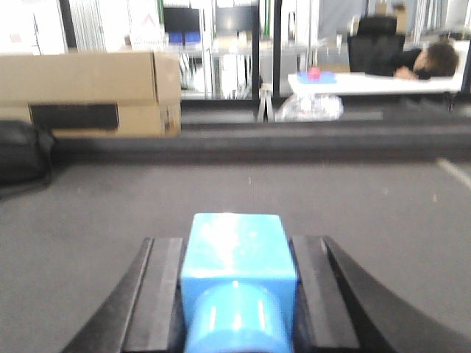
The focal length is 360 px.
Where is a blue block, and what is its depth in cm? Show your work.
Location: (239, 279)
Edge pixels: (181, 283), (296, 283)
Span in pixels = 296 - 181 = 115 px
Actual span ≈ 2.8 cm
Depth = focal length × actual span / span in pixels = 360 × 2.8 / 115 = 8.8 cm
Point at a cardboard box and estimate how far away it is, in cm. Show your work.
Location: (125, 76)
Edge pixels: (89, 52), (90, 102)
Span in pixels = √((90 - 89)² + (102 - 52)²) = 50 px
Actual span ≈ 12.4 cm
Depth = focal length × actual span / span in pixels = 360 × 12.4 / 50 = 89.3 cm
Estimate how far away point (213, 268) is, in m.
0.091
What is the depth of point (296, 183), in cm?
83.3
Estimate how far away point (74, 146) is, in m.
0.973
